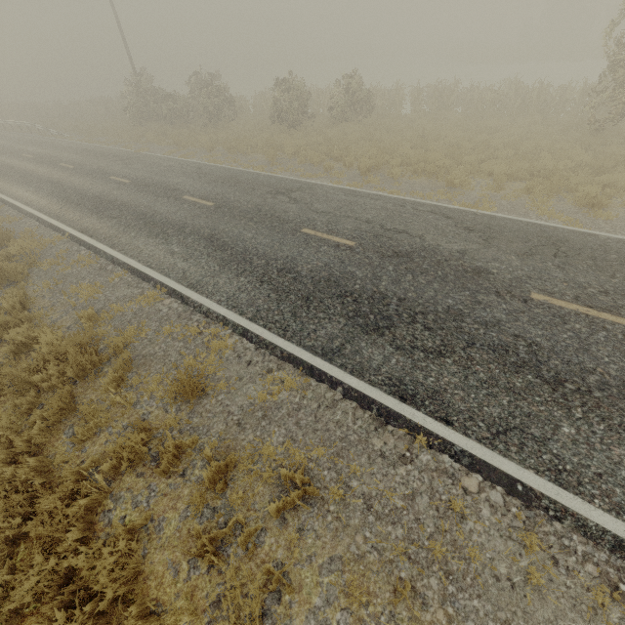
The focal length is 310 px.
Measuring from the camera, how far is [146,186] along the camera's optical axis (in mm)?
13367

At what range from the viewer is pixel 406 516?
12.6ft

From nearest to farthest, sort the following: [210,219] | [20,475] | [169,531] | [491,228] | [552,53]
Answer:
[169,531] < [20,475] < [491,228] < [210,219] < [552,53]

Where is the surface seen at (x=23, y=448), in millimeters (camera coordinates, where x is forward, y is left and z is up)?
(4777, 4412, -2083)

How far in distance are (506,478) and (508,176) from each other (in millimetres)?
11123

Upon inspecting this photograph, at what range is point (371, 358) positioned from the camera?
5.45 meters

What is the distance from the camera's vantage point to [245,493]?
4.18 metres

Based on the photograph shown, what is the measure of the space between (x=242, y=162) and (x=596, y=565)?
17004 mm

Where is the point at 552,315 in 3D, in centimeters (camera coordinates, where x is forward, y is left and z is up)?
(571, -438, -6)

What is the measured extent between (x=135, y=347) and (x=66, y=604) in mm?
4032

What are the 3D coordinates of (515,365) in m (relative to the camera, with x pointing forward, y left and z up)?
(5.02, -3.26, -0.86)

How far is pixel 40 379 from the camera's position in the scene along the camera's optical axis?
5.77 meters

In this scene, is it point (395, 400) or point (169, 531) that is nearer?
point (169, 531)

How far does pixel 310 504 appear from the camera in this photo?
4012 millimetres

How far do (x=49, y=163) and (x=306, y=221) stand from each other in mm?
18134

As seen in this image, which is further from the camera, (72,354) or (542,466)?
(72,354)

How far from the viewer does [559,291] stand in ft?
20.3

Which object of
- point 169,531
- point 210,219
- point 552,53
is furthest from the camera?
point 552,53

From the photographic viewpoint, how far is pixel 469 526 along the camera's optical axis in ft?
12.1

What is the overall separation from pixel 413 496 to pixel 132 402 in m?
4.68

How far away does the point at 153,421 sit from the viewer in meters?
5.12

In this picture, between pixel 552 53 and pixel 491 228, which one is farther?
pixel 552 53
